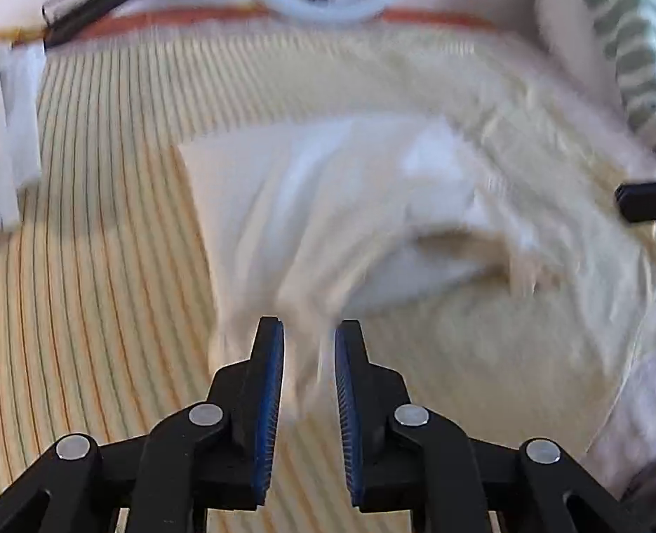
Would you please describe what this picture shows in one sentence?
A black two-fingered gripper is held over a crumpled white cloth lying on a striped, yellowish bed cover.
depth from camera for the green-striped pillow located at column 636, row 11
Roughly is fine.
45 cm
In terms of distance to the camera, which is greater: the striped bed cover located at column 24, row 340 or the spot at column 525, row 128?
The spot at column 525, row 128
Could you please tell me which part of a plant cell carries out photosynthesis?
The chloroplast
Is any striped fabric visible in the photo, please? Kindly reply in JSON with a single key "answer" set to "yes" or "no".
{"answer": "yes"}
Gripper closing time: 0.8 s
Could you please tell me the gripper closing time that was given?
0.8 s
Which one is closer up, the spot at column 70, row 262 or the white garment located at column 326, row 215?
The spot at column 70, row 262
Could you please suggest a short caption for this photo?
Gripper reaching for white cloth
